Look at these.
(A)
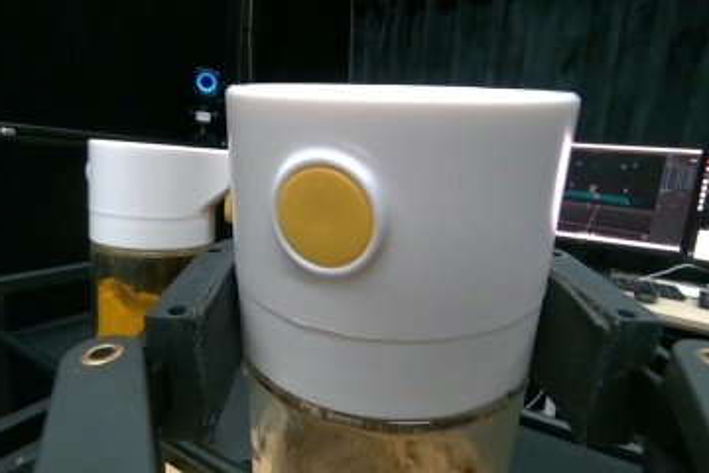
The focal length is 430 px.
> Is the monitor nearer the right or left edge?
right
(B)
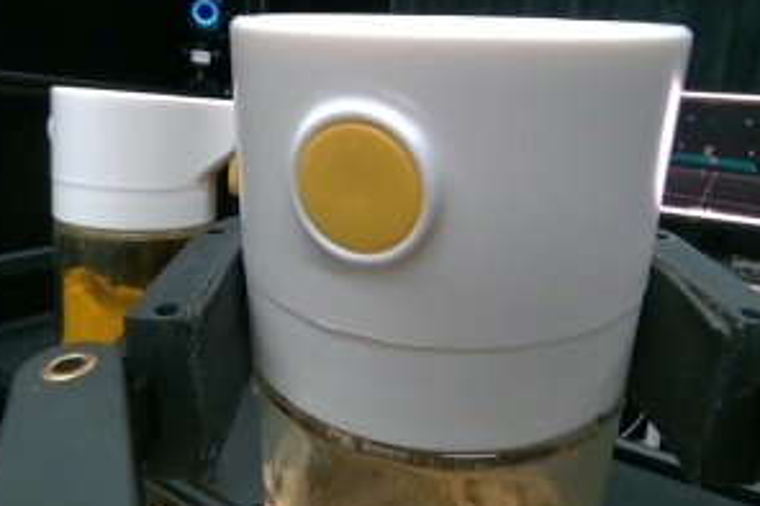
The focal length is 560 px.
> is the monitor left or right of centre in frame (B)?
right
